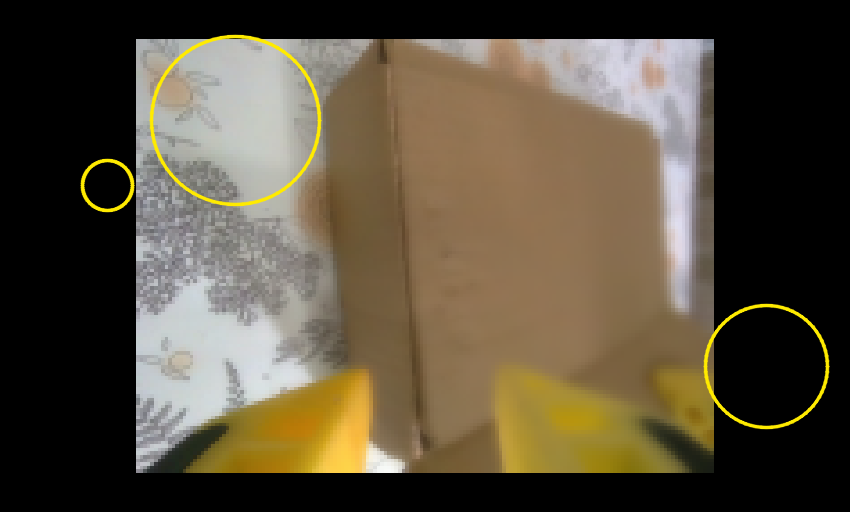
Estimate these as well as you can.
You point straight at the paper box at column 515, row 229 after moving 0.040 m to the right and 0.009 m up.
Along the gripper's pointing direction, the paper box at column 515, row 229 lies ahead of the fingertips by 0.090 m.
